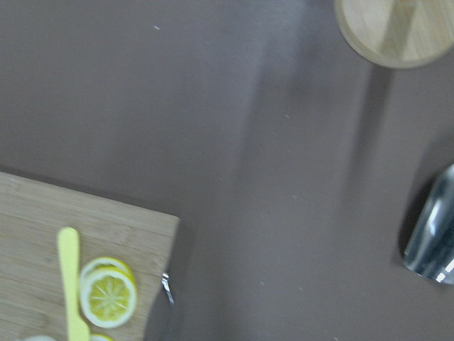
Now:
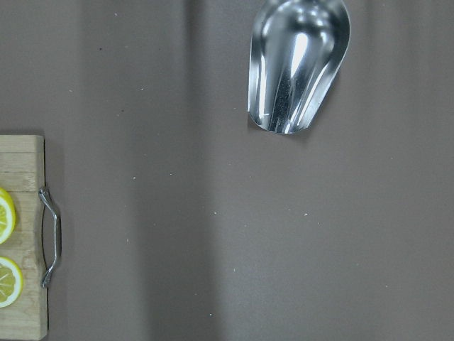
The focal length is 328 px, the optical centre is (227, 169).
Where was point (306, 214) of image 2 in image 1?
out of view
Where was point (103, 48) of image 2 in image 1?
[264, 145]
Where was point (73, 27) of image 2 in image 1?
[239, 115]
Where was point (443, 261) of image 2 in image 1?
out of view
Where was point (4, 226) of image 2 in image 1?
[124, 310]
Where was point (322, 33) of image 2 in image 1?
out of view
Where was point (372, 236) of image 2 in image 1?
out of view
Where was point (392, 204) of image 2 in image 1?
out of view
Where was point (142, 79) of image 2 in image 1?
[297, 187]
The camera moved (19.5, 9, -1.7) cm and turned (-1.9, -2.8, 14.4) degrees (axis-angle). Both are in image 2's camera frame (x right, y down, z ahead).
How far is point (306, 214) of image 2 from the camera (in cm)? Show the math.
Same point in image 1: out of view, so can't triangulate
Depth ~ 37.2 cm
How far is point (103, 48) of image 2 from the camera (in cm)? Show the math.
Same point in image 1: (264, 145)
Lens distortion: small
With the camera's turn undone = (264, 145) rotated by (1.9, 2.8, -14.4) degrees = (272, 123)
Parallax in x = 272 - 103 = 169 px
Pixels from centre = 272 - 227 = 45 px
Depth = (focal length * move right - pixels from centre * move ahead) / parallax = (328 * 19.5 - 45 * (-1.7)) / 169 = (6396 - (-76.5)) / 169 = 6472.5 / 169 = 38.3 cm
